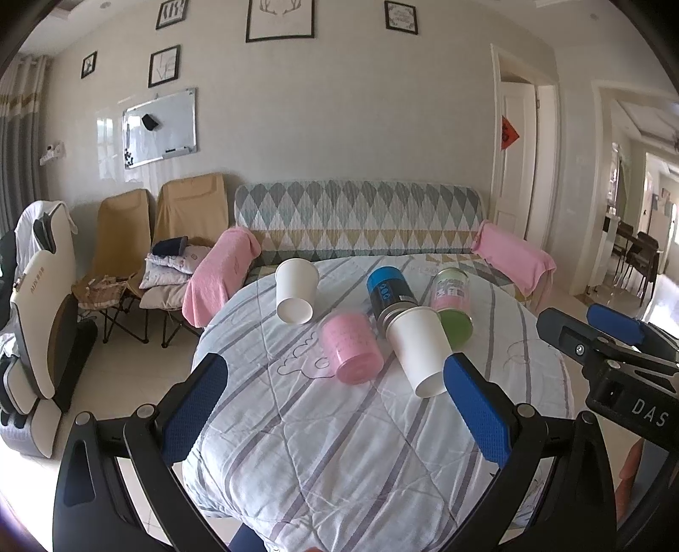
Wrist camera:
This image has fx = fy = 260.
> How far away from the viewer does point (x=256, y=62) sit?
111 cm
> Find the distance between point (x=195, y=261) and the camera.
121 cm
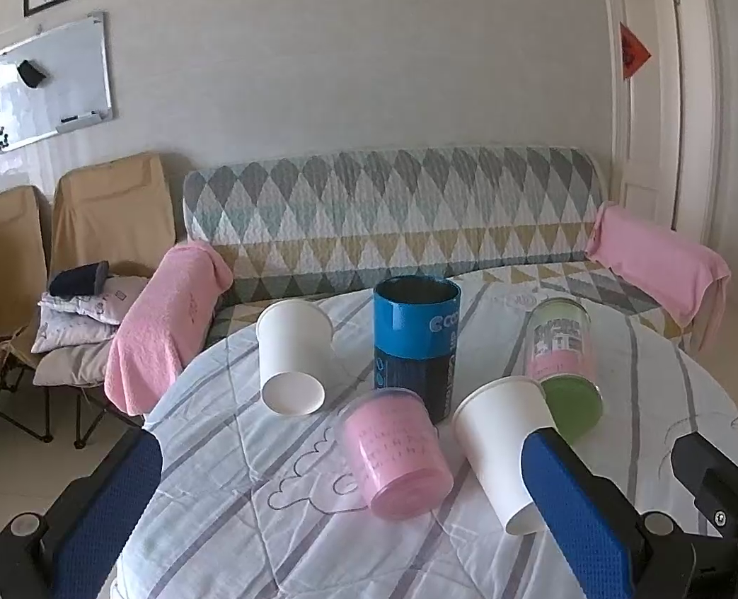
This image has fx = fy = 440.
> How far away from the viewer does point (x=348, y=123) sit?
147 cm
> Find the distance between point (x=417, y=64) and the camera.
142 cm
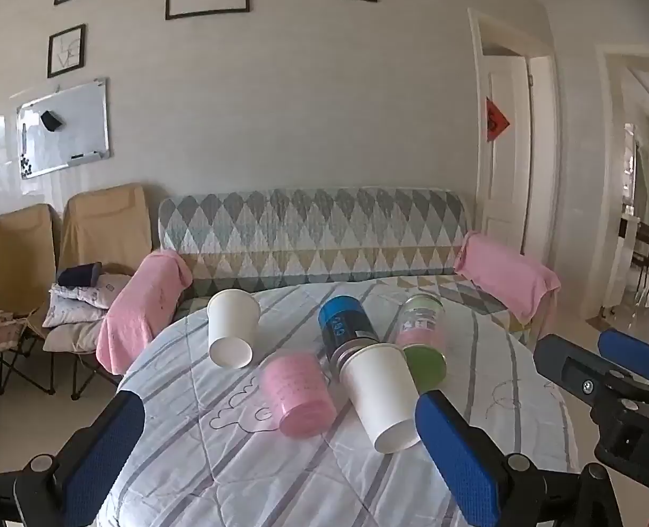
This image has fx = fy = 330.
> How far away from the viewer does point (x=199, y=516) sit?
18 cm
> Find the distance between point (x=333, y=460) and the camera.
25 cm
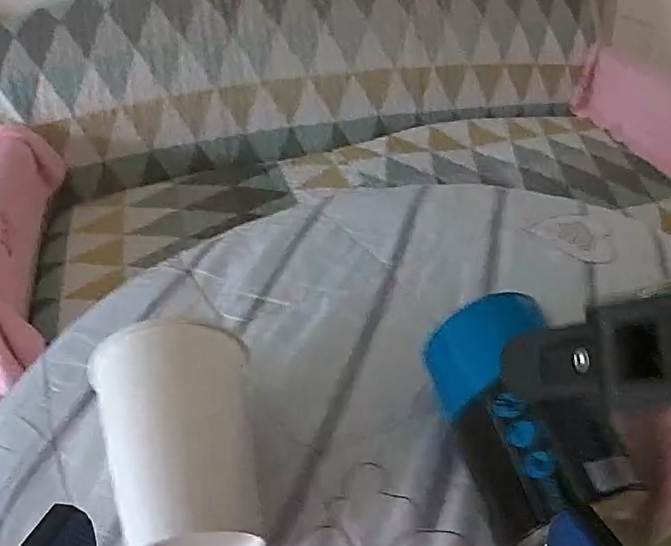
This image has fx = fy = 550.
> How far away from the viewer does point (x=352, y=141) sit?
127 cm
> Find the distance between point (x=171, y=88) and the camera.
109 cm
